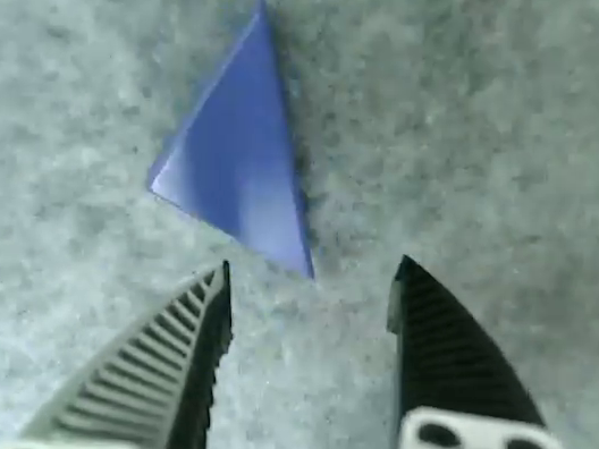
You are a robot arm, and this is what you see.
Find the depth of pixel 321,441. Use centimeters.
18.6

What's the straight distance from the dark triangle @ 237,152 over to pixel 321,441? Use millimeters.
122

